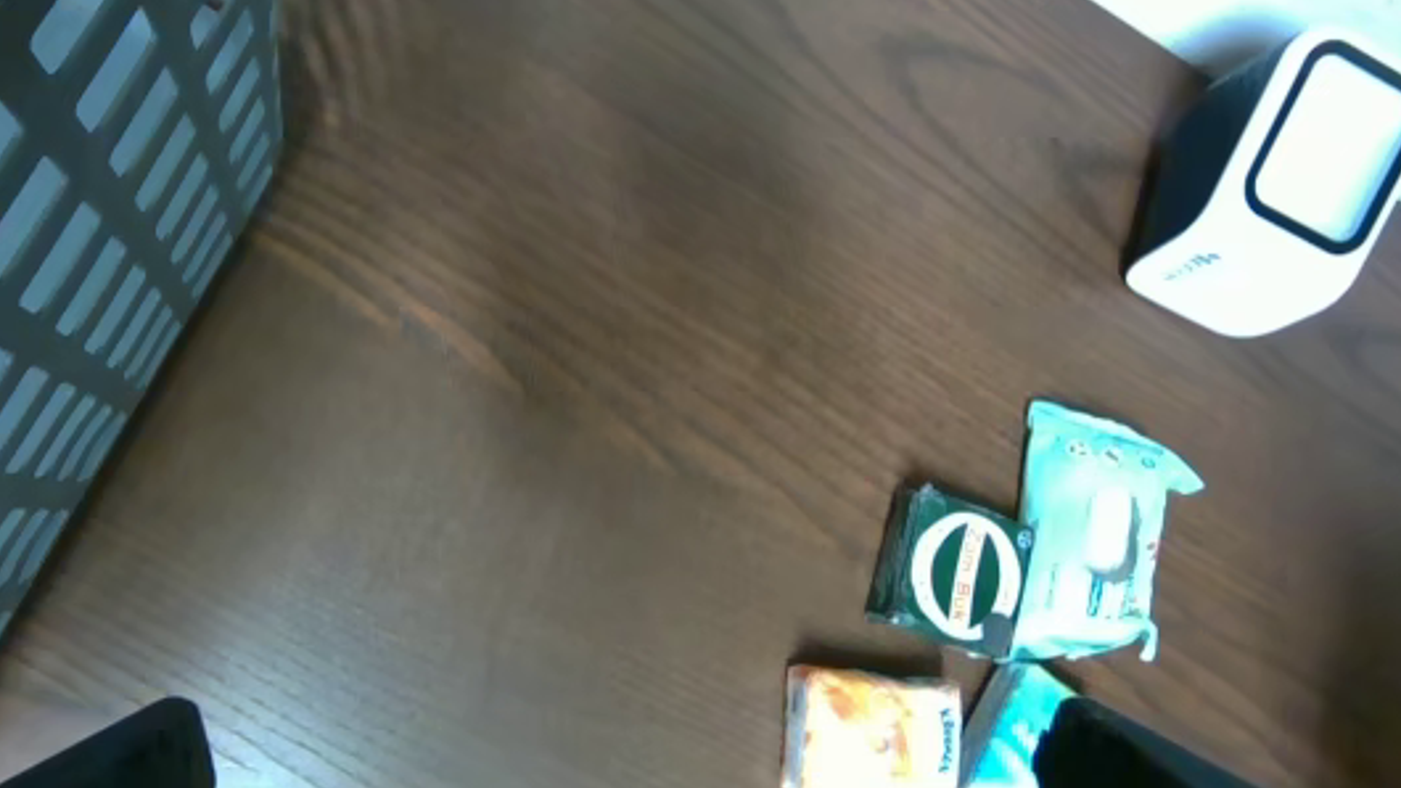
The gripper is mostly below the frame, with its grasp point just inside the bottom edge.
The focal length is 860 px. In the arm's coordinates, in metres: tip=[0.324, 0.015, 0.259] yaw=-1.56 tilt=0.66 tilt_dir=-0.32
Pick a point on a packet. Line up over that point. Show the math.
Packet: at (1100, 474)
Spot straight below the gripper: (452, 632)
Gap right in the picture ≈ 0.300 m
Gap up in the picture ≈ 0.076 m
Picture right, in the arm's axes = (cos(yaw), sin(yaw)) = (cos(-1.56), sin(-1.56)) = (0.011, -1.000)
Picture up, in the arm's axes = (-sin(yaw), cos(yaw)) = (1.000, 0.011)
Move = gap right * picture right + gap up * picture up = 0.300 * (0.011, -1.000) + 0.076 * (1.000, 0.011) = (0.079, -0.299) m
Target = tip + move = (0.324, 0.015) + (0.079, -0.299) = (0.403, -0.284) m
Length of the move = sqrt(0.079^2 + (-0.299)^2) = 0.309 m
Lined up before the move (within 0.02 m)? 0.309 >= 0.02, so no
